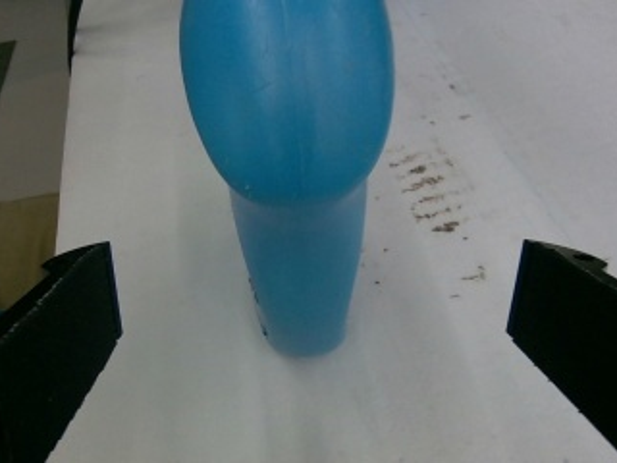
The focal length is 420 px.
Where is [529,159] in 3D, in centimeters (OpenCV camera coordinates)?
(14.2, -4.7, 28.6)

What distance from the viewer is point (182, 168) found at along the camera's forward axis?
28.8 centimetres

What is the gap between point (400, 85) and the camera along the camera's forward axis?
33.0cm

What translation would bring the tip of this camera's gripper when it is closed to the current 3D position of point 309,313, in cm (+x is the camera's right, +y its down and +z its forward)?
(0.2, 2.5, 4.9)

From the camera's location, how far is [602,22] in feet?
1.204

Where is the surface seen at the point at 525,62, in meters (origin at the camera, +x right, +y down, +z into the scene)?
(0.167, -0.131, 0.340)

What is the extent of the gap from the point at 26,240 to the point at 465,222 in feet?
1.283

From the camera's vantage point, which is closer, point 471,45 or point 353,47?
point 353,47

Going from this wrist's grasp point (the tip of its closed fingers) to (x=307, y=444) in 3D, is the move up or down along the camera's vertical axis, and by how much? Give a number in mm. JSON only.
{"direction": "down", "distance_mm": 93}

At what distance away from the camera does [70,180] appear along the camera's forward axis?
0.936 ft

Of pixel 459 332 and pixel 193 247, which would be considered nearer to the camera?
pixel 459 332

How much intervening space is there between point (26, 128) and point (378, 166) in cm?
139.2

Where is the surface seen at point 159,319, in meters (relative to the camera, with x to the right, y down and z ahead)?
(-0.084, 0.049, 0.228)

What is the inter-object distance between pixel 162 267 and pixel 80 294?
0.175 meters

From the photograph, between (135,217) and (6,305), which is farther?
(6,305)

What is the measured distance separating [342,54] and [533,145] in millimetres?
249

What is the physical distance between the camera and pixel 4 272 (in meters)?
0.372

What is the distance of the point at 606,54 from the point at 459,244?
219 millimetres

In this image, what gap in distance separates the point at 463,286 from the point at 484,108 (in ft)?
0.479

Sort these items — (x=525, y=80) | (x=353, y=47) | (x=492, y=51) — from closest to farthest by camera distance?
1. (x=353, y=47)
2. (x=525, y=80)
3. (x=492, y=51)

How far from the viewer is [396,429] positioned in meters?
0.199

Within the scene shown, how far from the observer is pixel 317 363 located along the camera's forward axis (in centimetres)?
21.5

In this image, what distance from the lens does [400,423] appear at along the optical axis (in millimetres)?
200

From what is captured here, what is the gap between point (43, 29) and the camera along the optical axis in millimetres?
1558

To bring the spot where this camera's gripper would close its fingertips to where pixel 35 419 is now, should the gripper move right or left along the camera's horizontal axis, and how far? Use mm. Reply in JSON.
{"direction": "left", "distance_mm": 39}

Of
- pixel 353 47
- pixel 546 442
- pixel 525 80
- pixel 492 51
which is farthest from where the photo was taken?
pixel 492 51

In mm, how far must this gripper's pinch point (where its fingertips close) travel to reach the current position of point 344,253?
22
